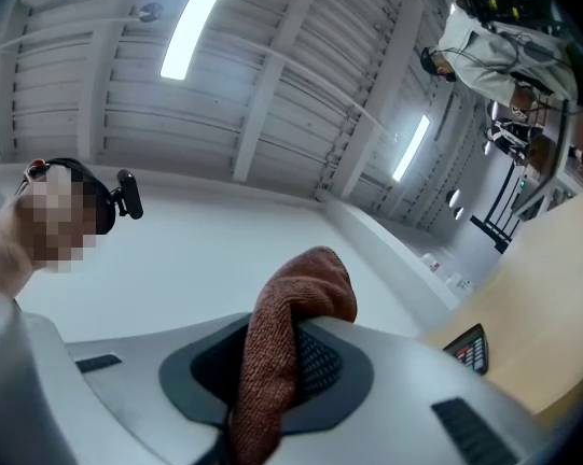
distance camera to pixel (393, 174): 234 cm
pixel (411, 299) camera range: 132 cm
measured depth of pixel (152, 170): 115 cm
